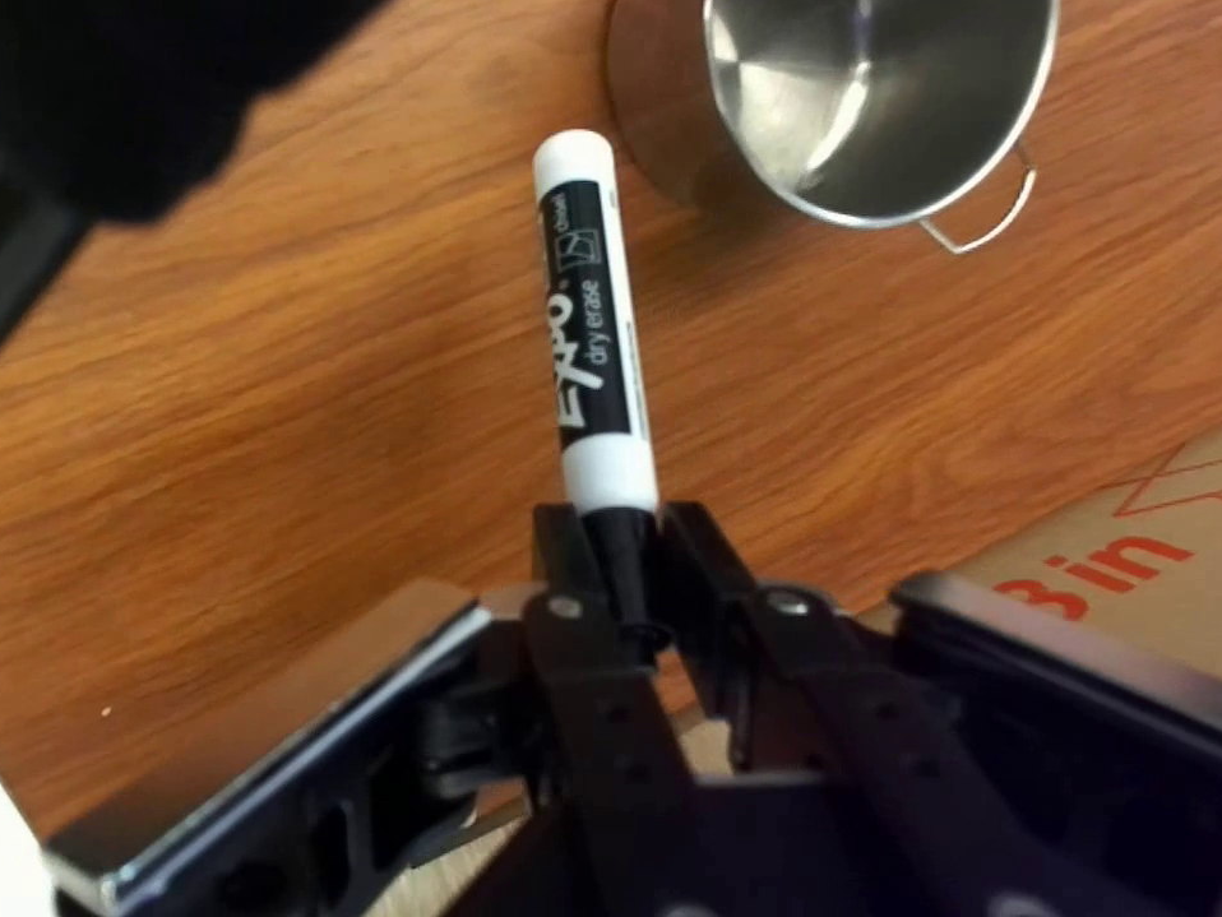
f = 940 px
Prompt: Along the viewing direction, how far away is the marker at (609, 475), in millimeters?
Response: 164 mm

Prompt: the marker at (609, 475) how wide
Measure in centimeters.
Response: 1.6 cm

